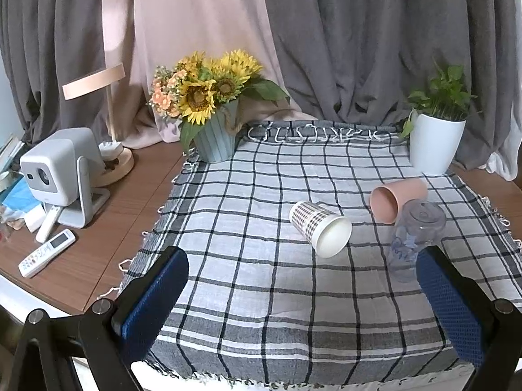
Input: If the camera pans right, does the pink cup at pixel (389, 197) leave the frame earlier or later than whatever is at the centre right now?
Output: later
Input: In the camera image, the patterned paper cup at pixel (324, 229) is present on which side of the green plant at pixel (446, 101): left or right?
Output: left
Input: Counting pixel columns from the left edge, does the green plant come after the middle column?
Output: yes
Input: Should the camera pan left to bring the pink cup at pixel (389, 197) to the centre of the shot?
Output: no
